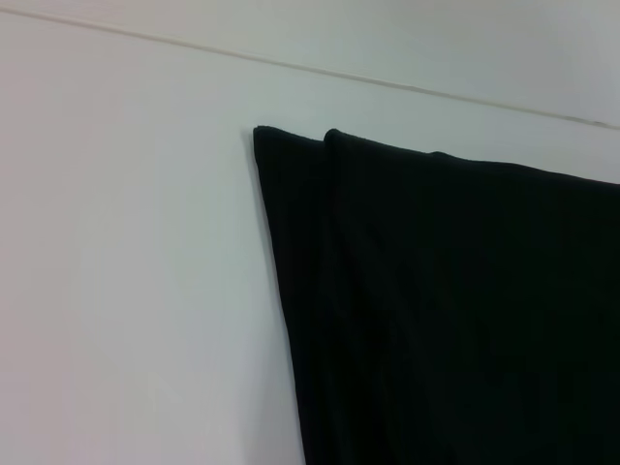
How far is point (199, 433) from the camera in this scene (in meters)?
0.201

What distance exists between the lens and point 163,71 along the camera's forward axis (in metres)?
0.304

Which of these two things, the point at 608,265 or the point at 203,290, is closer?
the point at 203,290

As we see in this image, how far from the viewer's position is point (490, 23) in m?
0.495

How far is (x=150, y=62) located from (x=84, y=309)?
0.148m

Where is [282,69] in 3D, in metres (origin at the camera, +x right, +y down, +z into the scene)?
(-0.012, -0.097, 0.345)

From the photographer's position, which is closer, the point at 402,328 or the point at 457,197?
the point at 402,328

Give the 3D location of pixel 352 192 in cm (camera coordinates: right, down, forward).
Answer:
(2.4, -2.1, 29.3)

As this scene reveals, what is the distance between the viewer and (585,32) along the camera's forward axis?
568 millimetres

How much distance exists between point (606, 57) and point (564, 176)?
9.13 inches

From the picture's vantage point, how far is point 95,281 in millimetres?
220

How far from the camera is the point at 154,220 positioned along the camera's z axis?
0.247m

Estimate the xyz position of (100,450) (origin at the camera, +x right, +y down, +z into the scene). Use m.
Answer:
(-0.063, 0.067, 0.186)

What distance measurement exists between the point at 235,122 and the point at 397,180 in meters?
0.092

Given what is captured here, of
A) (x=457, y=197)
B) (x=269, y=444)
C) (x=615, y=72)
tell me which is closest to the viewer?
(x=269, y=444)

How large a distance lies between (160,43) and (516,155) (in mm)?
233

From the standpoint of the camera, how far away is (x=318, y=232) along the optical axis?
0.900ft

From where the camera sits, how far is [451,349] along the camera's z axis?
0.268 m

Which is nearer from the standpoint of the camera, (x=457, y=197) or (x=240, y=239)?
(x=240, y=239)

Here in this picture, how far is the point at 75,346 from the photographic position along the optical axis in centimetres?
20.3

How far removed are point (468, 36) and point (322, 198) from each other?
0.836 feet

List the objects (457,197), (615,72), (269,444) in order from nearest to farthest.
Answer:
(269,444) < (457,197) < (615,72)

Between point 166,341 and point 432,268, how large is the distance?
0.447 ft
